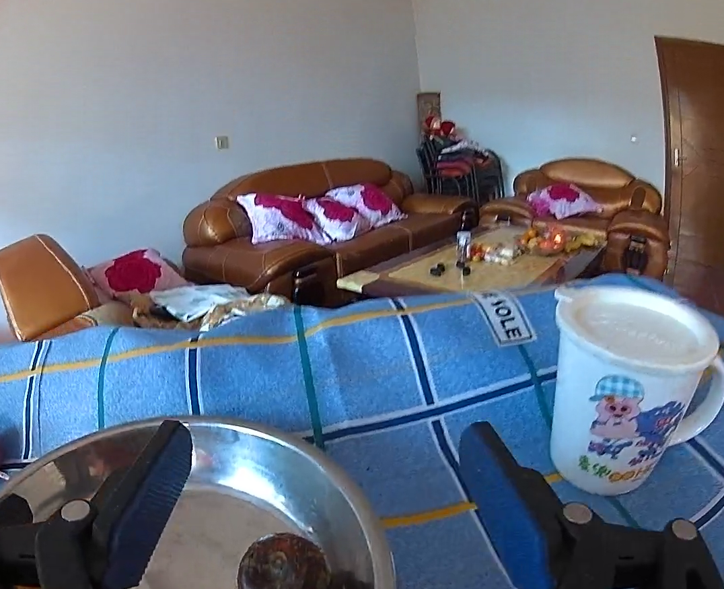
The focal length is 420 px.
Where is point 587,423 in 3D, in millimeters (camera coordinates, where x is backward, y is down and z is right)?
(-187, 65, 120)

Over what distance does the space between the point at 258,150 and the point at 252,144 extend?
0.065 meters

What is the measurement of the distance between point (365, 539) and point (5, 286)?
135.4cm

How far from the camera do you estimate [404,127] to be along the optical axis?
4039 mm

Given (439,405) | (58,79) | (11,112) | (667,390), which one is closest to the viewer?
(667,390)

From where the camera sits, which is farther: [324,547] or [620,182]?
[620,182]

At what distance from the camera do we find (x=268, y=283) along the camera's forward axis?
195.0 cm

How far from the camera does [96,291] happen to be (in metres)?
1.097

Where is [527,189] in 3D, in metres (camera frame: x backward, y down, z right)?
(-3.448, -0.950, 1.506)

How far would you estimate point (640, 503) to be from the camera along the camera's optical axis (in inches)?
6.94

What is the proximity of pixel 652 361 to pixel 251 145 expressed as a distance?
118.33 inches

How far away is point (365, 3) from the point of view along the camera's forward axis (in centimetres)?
339.0

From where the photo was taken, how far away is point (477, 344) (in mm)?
288

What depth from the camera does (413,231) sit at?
9.106 feet

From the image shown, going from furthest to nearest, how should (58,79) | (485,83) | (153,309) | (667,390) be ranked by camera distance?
(485,83), (58,79), (153,309), (667,390)

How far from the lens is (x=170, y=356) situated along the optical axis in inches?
10.56

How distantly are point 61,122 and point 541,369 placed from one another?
258.7cm

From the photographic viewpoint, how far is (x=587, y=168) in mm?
3095

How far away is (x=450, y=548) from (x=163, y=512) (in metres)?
0.153

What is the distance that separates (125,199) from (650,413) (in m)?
2.628

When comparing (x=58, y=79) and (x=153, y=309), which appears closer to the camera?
(x=153, y=309)

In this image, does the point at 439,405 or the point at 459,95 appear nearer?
the point at 439,405

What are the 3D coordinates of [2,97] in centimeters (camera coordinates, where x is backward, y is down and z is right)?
(-144.0, -114.9, -194.8)
